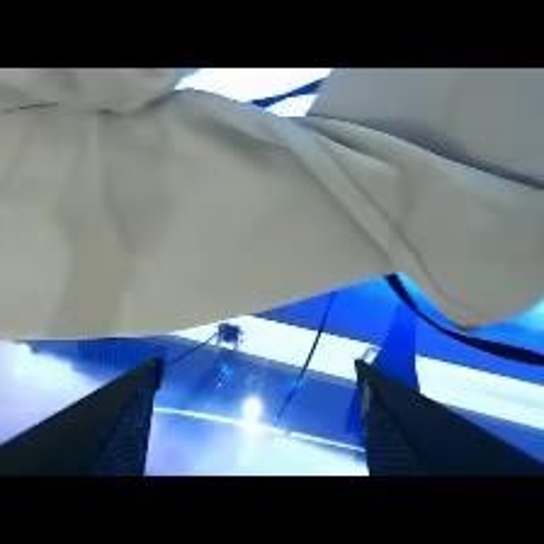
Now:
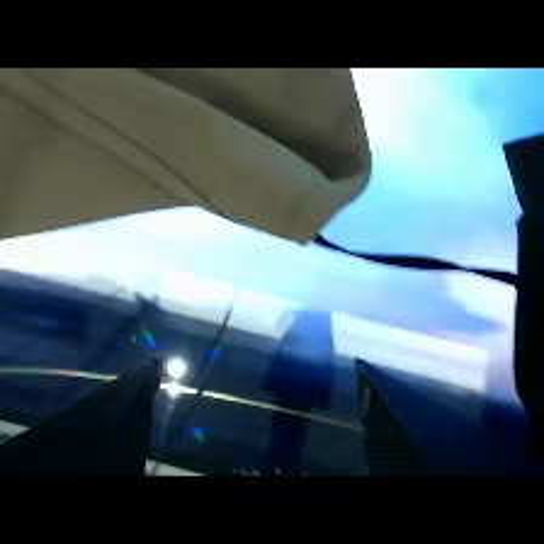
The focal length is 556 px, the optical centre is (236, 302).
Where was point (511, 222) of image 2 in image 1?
out of view
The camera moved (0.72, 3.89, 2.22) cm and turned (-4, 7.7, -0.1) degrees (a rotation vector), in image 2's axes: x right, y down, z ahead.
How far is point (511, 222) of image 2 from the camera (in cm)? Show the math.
Same point in image 1: out of view, so can't triangulate
Estimated depth ≈ 32.5 cm
